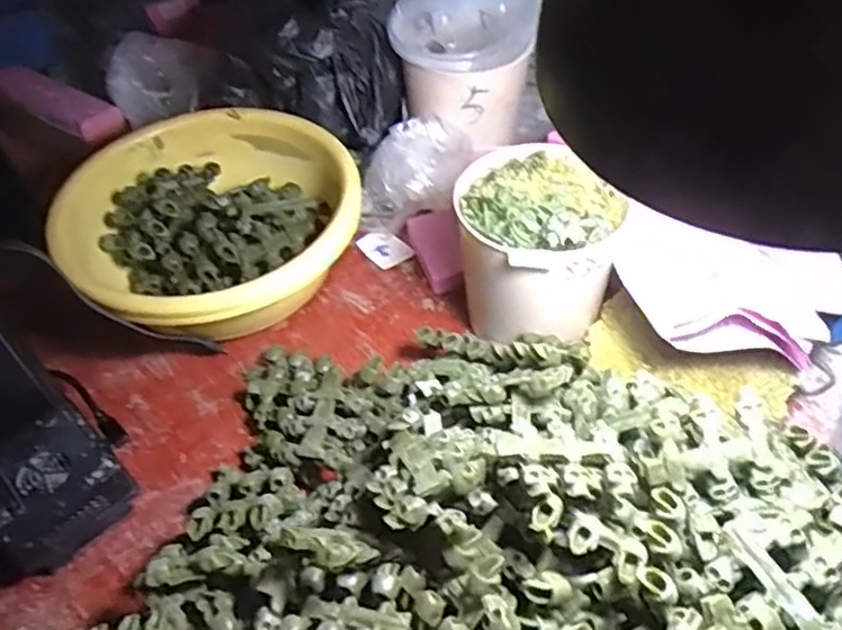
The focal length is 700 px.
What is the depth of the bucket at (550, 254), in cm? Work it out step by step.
Edge pixels: (542, 143), (543, 336)
Physical span: about 13.7 cm
Apparent span = sqrt((543 - 542)^2 + (336 - 143)^2) = 193 px
Distance from the camera = focal length * physical span / apparent span = 700 * 13.7 / 193 = 49.7 cm
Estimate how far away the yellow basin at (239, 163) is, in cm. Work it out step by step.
Edge pixels: (46, 224), (358, 224)
Physical span: about 25.0 cm
Apparent span = 358 - 46 = 312 px
Distance from the camera = focal length * physical span / apparent span = 700 * 25.0 / 312 = 56.1 cm
